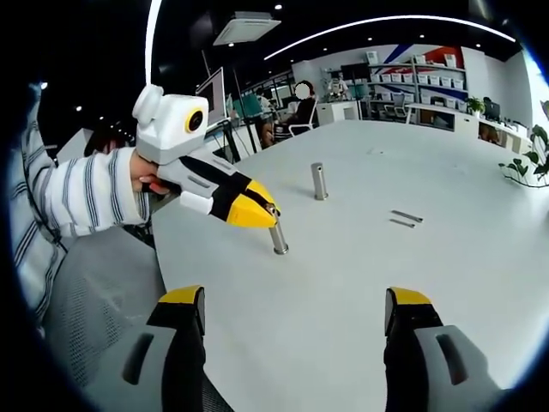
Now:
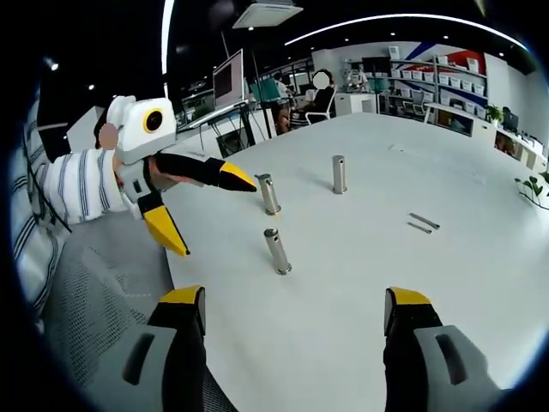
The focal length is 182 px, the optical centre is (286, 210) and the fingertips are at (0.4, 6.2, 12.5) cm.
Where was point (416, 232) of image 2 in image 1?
[399, 228]
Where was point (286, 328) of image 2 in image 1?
[283, 329]
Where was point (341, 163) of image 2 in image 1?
[320, 170]
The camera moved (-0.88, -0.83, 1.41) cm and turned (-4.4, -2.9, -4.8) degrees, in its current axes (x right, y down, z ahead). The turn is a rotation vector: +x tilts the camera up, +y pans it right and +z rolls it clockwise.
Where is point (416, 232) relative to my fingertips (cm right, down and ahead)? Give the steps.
In image 1: (399, 228)
Lens distortion: too large to triangulate
Depth by eye ~ 20.2 cm
Right of the camera ~ 17.9 cm
Down from the camera ~ 3.0 cm
From the fingertips = (right, down, depth) - fingertips = (17.9, 3.0, 20.2) - (0.4, 6.2, 12.5) = (17.5, -3.2, 7.7) cm
Between the fingers? no
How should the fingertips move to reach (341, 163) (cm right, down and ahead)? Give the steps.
In image 1: (320, 170)
Lens distortion: small
With the camera's turn undone = (320, 170) rotated by (4.4, 2.9, 4.8) degrees = (334, 158)
Shift in x = 334 - 341 = -7 px, too small to triangulate
Depth by eye ~ 27.4 cm
Right of the camera ~ 8.9 cm
Down from the camera ~ -7.5 cm
From the fingertips = (right, down, depth) - fingertips = (8.9, -7.5, 27.4) - (0.4, 6.2, 12.5) = (8.5, -13.7, 14.9) cm
Between the fingers? no
